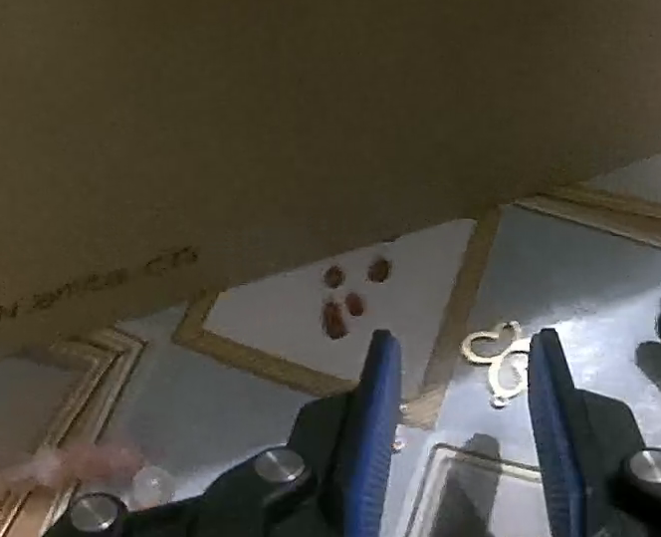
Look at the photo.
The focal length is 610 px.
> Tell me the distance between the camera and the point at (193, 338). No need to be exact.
152 mm
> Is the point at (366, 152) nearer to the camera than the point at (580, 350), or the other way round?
the point at (366, 152)
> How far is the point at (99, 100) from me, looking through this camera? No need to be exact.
91 mm
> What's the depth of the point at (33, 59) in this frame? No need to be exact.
79 mm
